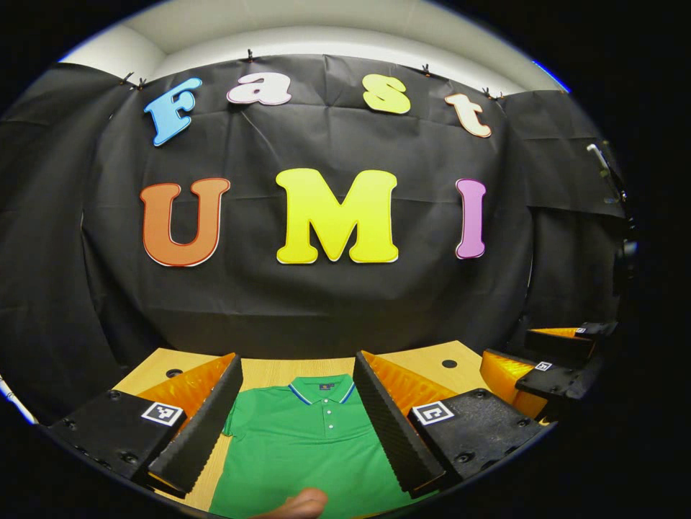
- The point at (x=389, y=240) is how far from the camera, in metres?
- 0.656 metres
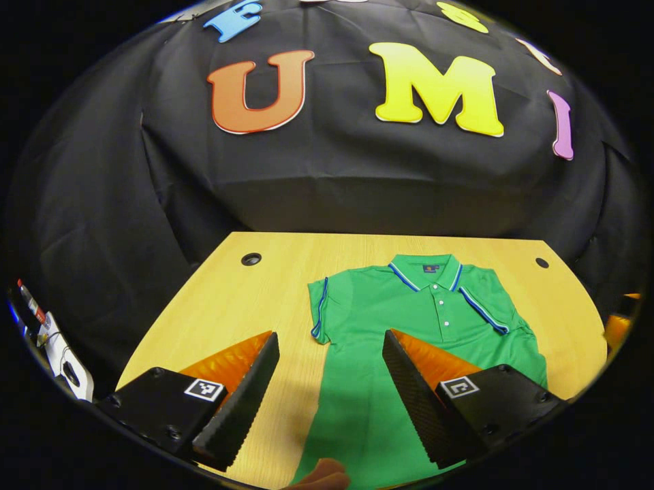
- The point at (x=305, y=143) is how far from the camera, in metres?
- 0.469 metres
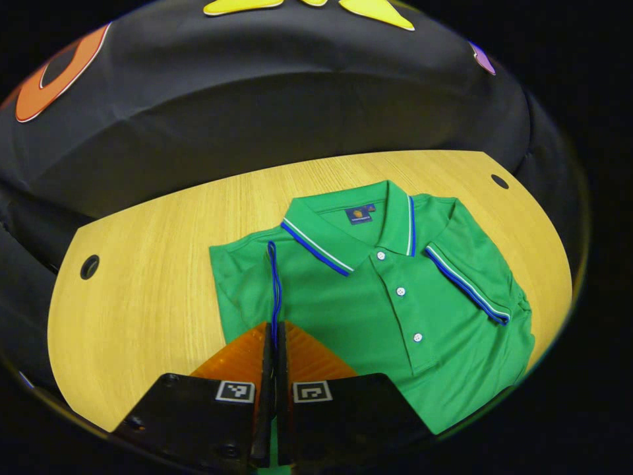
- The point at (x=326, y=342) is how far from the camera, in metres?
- 0.151 metres
